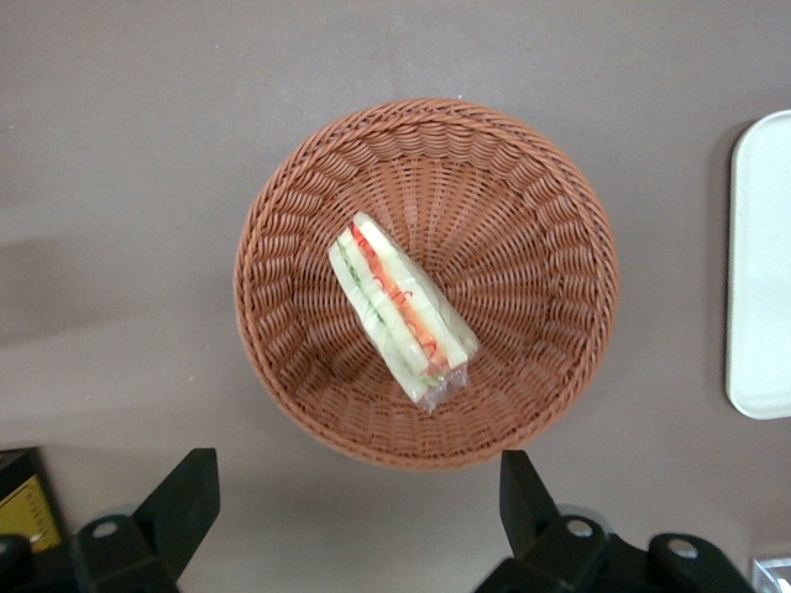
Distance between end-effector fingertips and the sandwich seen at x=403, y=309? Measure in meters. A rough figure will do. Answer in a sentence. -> Measured from the fingertips, the sandwich seen at x=403, y=309 is 0.17 m away.
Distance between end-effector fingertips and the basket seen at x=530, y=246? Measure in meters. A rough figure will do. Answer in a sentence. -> Measured from the fingertips, the basket seen at x=530, y=246 is 0.28 m away.
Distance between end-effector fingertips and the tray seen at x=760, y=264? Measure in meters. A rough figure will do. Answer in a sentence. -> Measured from the fingertips, the tray seen at x=760, y=264 is 0.41 m away.
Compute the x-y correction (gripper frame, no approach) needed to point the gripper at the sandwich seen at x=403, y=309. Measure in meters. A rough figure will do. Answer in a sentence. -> Aligning the claw with the sandwich seen at x=403, y=309 in the tool frame takes 0.02 m to the right and 0.02 m up.
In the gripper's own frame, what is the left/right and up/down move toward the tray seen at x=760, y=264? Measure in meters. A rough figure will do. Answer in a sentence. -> To center the tray seen at x=760, y=264 on the tool axis, the gripper moves 0.32 m to the right and 0.04 m up.
